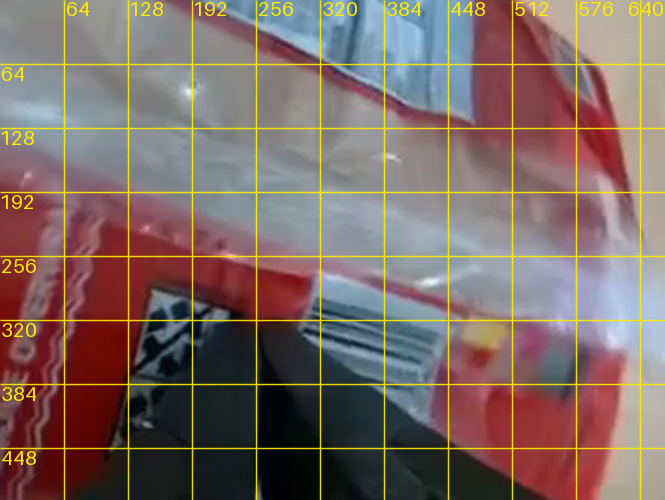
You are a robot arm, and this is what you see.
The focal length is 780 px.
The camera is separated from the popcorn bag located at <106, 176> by 0.09 m.
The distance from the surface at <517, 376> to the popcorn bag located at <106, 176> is 0.08 m.
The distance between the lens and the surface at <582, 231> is 0.14 m.
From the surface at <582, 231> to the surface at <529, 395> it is 0.03 m.
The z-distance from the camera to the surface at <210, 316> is 0.10 m.
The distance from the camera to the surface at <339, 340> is 0.11 m.
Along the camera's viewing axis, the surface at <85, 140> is 0.09 m out.
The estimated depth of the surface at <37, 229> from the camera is 0.08 m.
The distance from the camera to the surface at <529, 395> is 0.13 m.
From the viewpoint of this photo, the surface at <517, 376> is 0.13 m away.
